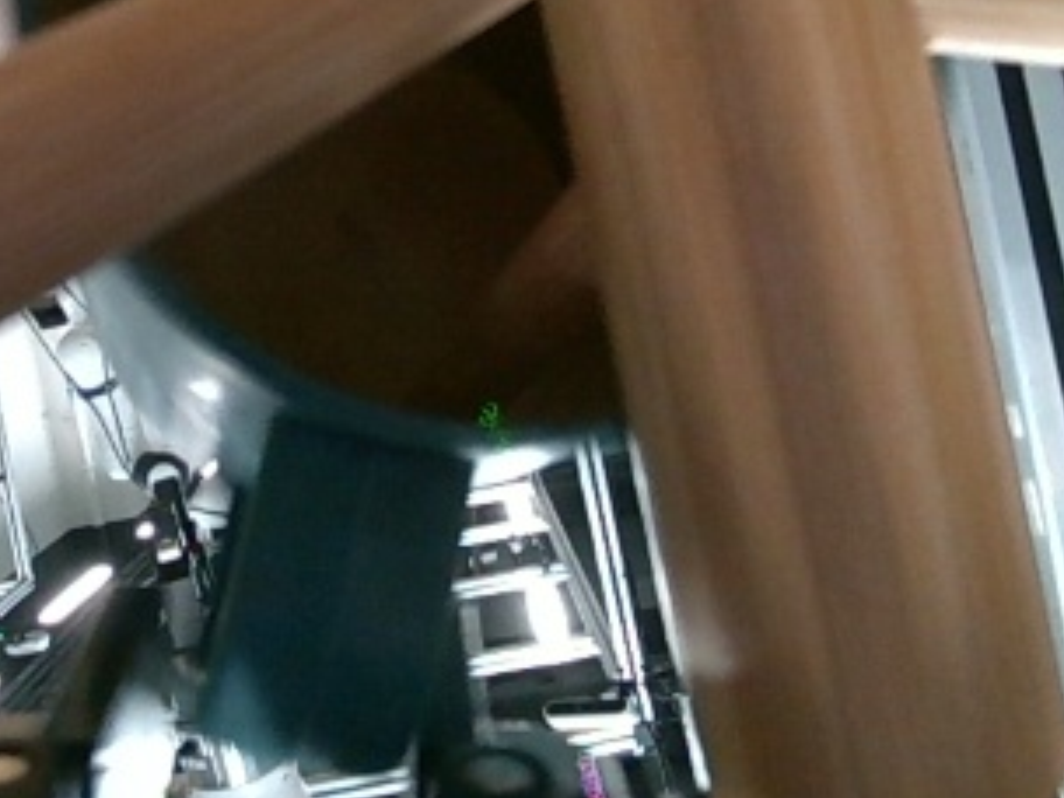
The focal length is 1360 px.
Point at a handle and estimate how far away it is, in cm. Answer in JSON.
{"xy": [327, 575], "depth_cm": 10.6}
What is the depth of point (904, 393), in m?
0.084
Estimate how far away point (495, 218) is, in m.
0.138
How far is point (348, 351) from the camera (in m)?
0.130
